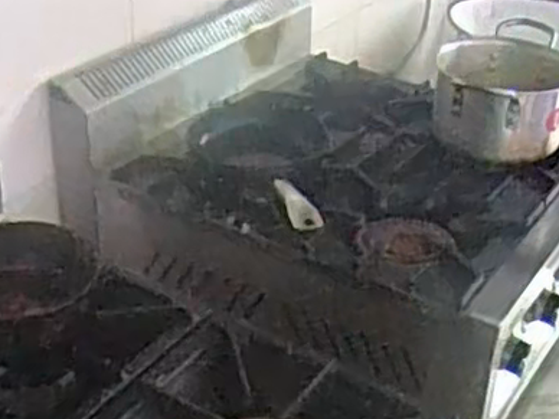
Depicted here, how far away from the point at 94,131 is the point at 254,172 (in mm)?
233

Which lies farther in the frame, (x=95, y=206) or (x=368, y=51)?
(x=368, y=51)

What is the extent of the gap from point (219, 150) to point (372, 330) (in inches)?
13.55

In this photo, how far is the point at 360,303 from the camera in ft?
4.051

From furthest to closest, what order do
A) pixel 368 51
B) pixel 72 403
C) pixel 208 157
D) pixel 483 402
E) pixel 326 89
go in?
pixel 368 51
pixel 326 89
pixel 208 157
pixel 483 402
pixel 72 403

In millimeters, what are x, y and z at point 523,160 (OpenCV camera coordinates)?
(373, -75, 1428)

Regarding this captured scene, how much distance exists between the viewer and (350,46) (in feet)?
6.921

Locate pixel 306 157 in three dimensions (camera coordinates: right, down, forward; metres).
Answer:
(0.040, -0.076, 1.397)

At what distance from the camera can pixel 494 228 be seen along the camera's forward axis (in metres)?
1.273

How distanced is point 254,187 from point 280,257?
12.7 centimetres

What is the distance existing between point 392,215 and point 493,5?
49.67 inches

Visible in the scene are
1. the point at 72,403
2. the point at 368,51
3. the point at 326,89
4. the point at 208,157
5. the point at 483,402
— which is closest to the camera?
the point at 72,403

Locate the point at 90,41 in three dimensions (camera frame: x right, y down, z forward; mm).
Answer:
(-283, -252, 1440)

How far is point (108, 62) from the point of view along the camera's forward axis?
54.25 inches

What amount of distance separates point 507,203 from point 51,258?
0.629 meters

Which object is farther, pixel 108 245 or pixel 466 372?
pixel 108 245

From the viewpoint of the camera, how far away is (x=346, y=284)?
124.1cm

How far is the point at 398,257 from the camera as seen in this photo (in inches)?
48.58

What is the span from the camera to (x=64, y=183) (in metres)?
1.403

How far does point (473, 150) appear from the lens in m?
1.410

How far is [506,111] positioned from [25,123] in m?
0.687

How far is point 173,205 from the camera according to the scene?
1.340 metres

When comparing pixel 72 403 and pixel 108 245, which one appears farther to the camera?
pixel 108 245
